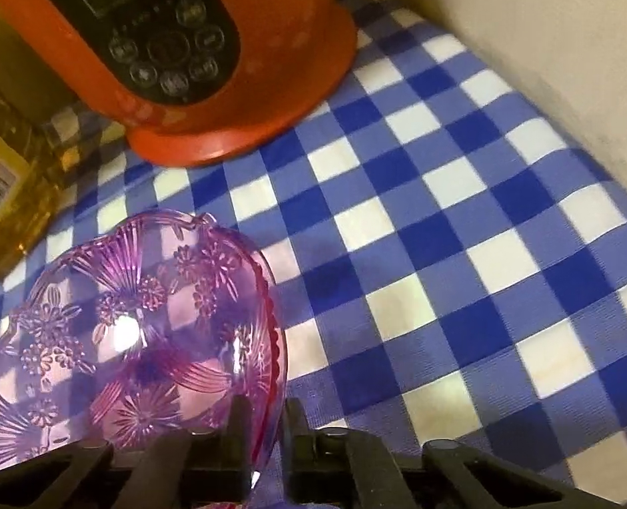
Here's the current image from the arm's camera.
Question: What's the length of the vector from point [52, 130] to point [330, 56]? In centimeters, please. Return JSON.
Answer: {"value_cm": 31.1}

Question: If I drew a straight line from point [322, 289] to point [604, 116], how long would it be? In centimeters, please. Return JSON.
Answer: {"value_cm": 17.6}

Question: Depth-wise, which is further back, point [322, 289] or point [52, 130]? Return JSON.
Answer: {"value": "point [52, 130]"}

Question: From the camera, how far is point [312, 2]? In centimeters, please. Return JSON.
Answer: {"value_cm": 29.0}

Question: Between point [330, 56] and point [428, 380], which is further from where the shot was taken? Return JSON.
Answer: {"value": "point [330, 56]"}

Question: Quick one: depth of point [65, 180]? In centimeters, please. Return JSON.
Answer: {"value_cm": 40.9}

